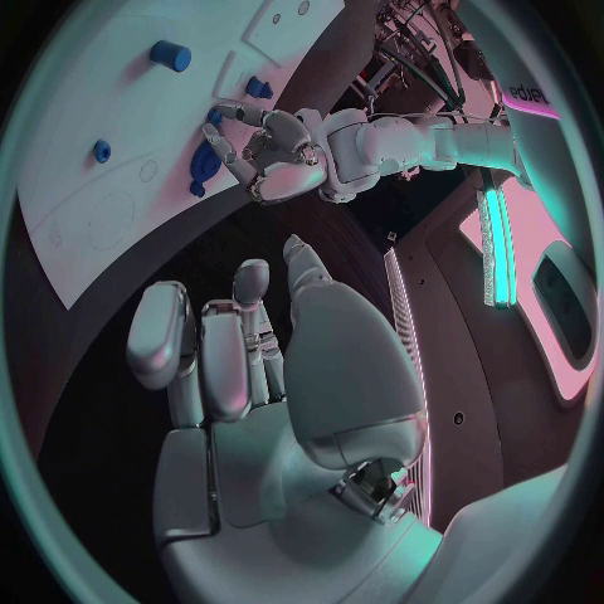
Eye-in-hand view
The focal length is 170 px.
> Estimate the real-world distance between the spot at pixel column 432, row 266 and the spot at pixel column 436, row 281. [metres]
Best guess: 0.283 m.
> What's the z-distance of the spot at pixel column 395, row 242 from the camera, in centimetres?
The depth is 306.2 cm.
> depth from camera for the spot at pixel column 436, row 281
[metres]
Looks like 2.103 m.
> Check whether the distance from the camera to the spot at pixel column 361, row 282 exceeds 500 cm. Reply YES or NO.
NO
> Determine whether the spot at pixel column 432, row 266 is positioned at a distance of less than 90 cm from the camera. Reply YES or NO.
NO
